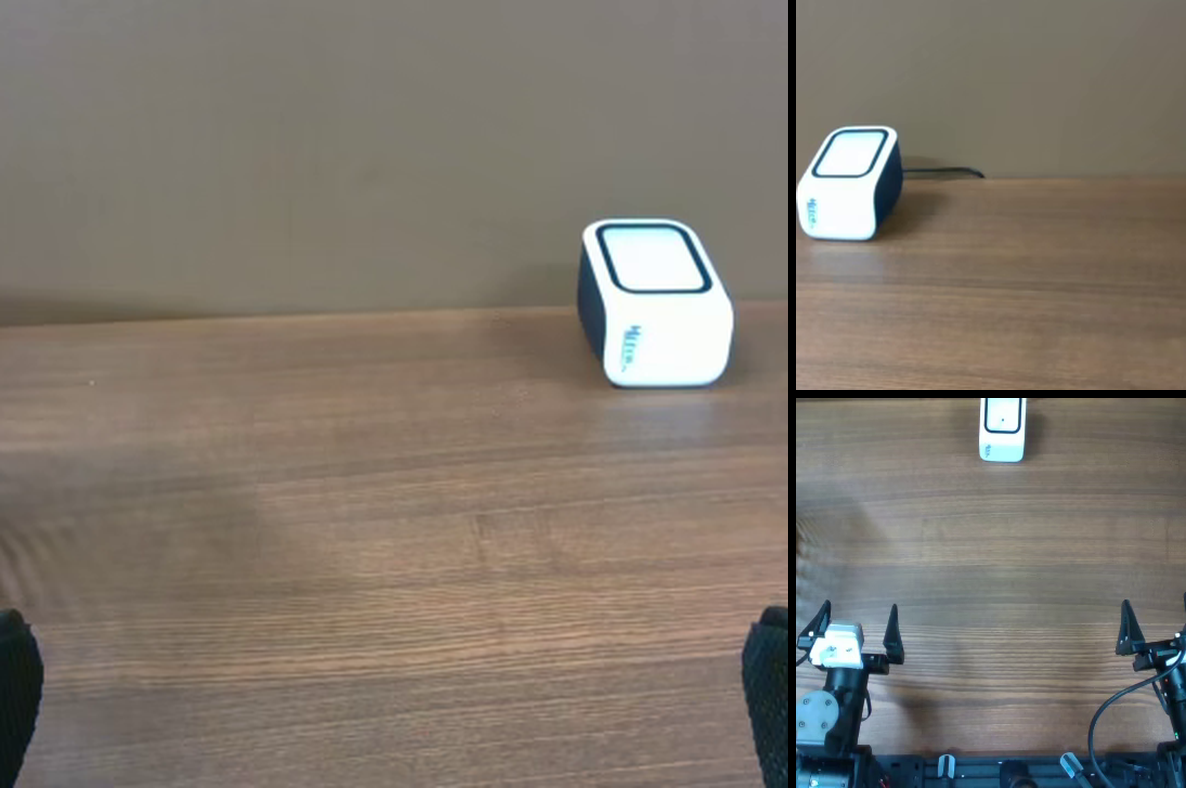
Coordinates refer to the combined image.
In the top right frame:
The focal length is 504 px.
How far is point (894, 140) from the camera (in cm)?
55.8
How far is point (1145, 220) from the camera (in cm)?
51.0
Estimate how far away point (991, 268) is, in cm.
45.8
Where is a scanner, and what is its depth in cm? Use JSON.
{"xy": [847, 183], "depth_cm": 51.5}
